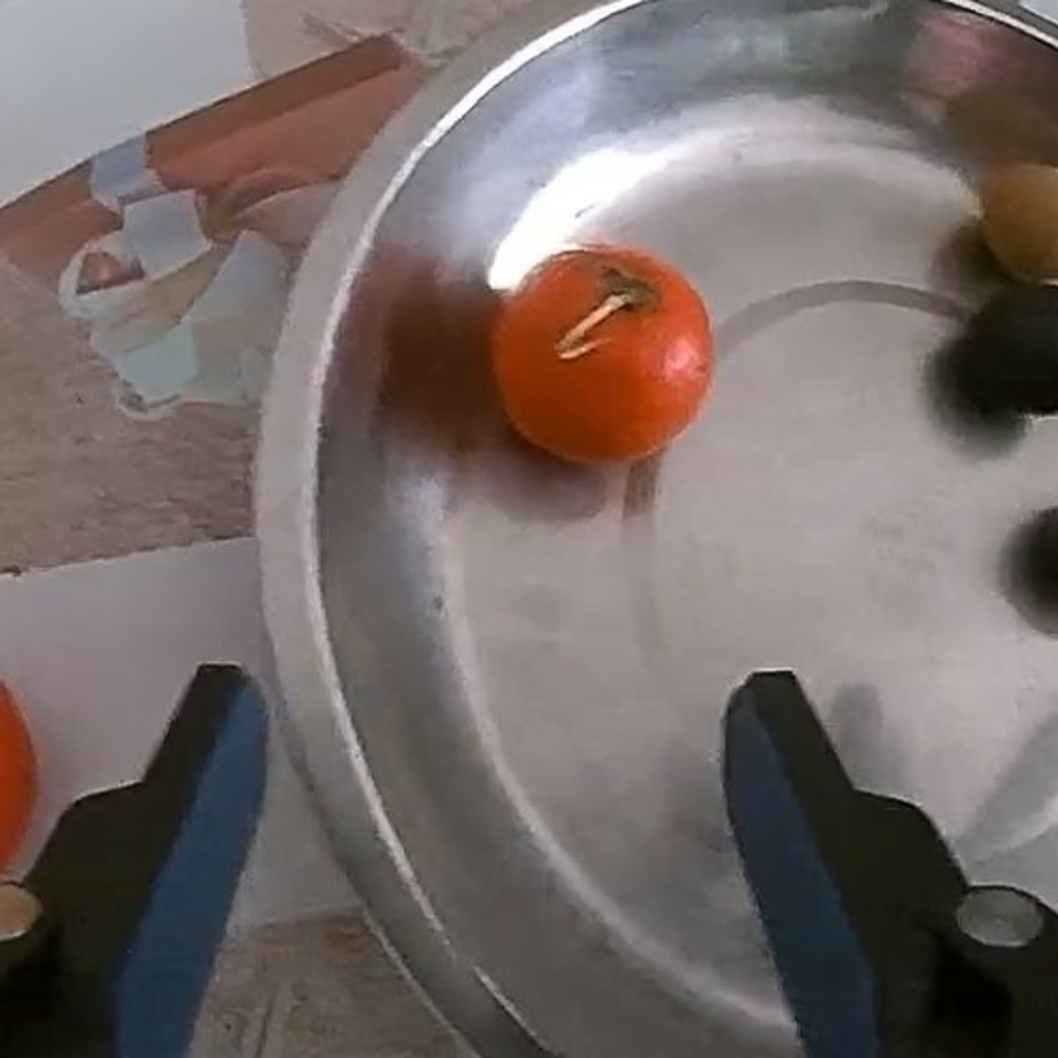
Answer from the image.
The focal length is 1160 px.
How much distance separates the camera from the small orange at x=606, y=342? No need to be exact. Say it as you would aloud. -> eighteen centimetres
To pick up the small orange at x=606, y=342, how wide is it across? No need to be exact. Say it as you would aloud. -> four centimetres
